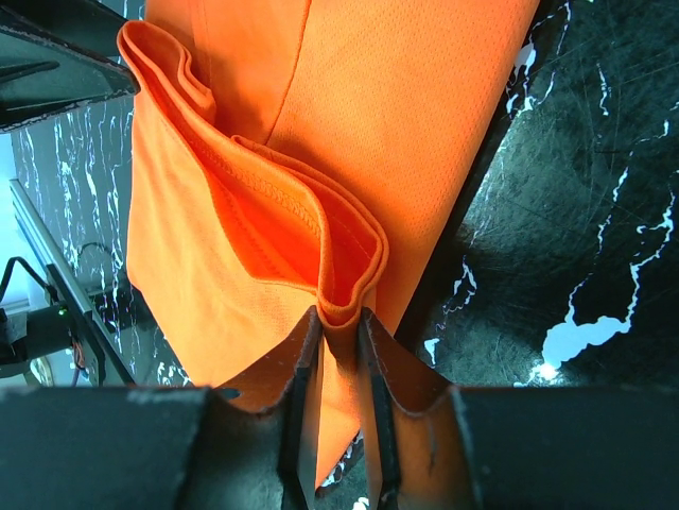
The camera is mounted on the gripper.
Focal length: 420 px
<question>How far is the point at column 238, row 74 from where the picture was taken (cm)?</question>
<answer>around 19 cm</answer>
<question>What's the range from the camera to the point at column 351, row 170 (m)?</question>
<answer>around 0.15 m</answer>
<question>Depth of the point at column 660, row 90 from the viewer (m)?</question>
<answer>around 0.10 m</answer>
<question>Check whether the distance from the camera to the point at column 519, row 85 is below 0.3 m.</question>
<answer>yes</answer>
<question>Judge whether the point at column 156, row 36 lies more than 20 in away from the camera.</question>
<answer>no</answer>
